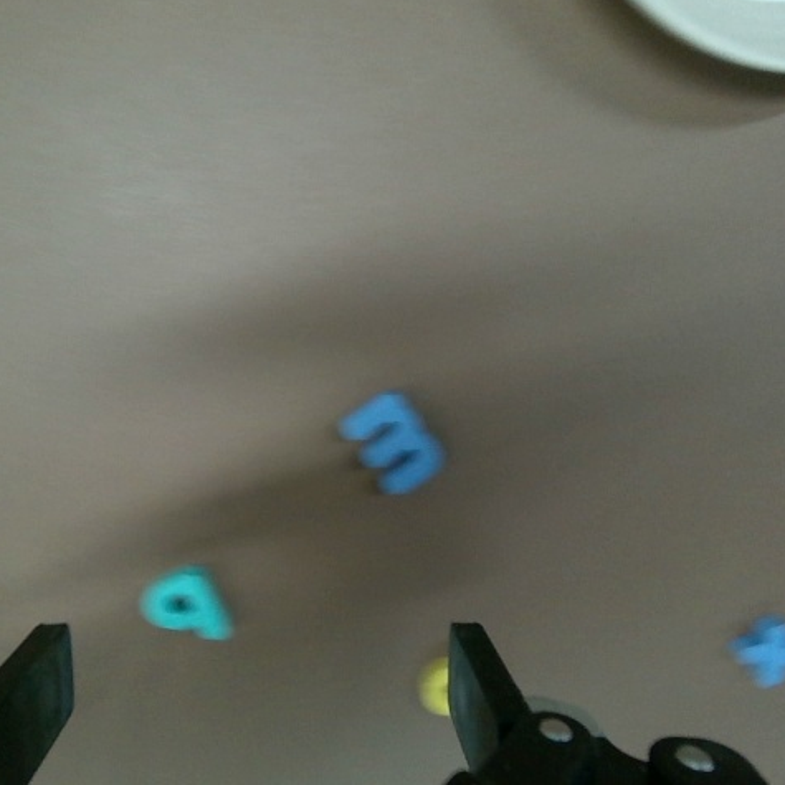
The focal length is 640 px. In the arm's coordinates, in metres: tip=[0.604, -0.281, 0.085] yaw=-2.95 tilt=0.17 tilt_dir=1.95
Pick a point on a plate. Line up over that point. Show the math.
Plate: at (772, 32)
Going straight down, the gripper lands at: (269, 493)
Gap right in the image ≈ 0.175 m
Gap up in the image ≈ 0.163 m
Image right, in the arm's axes = (cos(yaw), sin(yaw)) = (cos(-2.95), sin(-2.95)) = (-0.982, -0.190)
Image up, in the arm's axes = (-sin(yaw), cos(yaw)) = (0.190, -0.982)
Move = gap right * image right + gap up * image up = 0.175 * (-0.982, -0.190) + 0.163 * (0.190, -0.982) = (-0.141, -0.193) m
New position = tip + move = (0.604, -0.281) + (-0.141, -0.193) = (0.463, -0.474) m
Length of the move = sqrt((-0.141)^2 + (-0.193)^2) = 0.239 m
Lined up before moving (within 0.02 m)? 0.239 >= 0.02, so no
